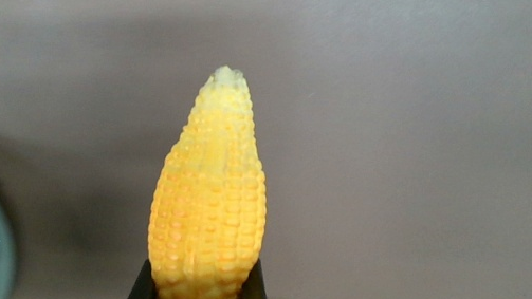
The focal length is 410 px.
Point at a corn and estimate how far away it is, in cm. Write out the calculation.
Location: (207, 219)
Opposite edges: (150, 222), (264, 225)
Size in pixels = √((264 − 150)² + (225 − 222)²) = 114 px
True size ≈ 3.9 cm
Depth = focal length × true size / size in pixels = 410 × 3.9 / 114 = 14.0 cm
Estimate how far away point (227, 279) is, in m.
0.133
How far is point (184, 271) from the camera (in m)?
0.133
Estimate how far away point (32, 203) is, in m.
0.416
